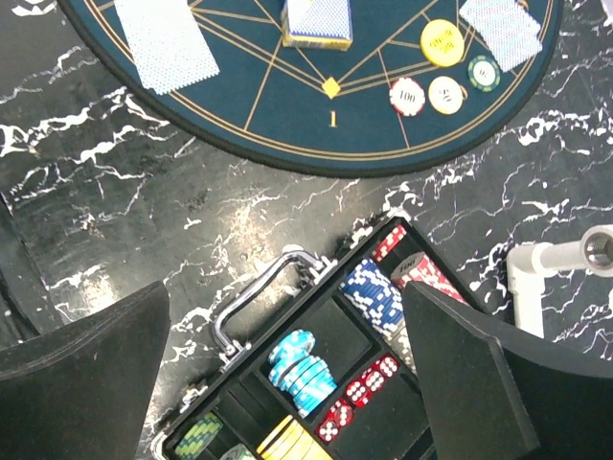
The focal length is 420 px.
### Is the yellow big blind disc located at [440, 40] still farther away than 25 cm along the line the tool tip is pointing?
yes

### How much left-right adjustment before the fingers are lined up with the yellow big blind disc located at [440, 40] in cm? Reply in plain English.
16.6 cm to the right.

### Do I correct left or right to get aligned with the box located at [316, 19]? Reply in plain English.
My answer: right.

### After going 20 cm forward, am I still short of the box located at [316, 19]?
yes

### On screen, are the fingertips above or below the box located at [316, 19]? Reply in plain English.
The fingertips appear below the box located at [316, 19] in the picture.

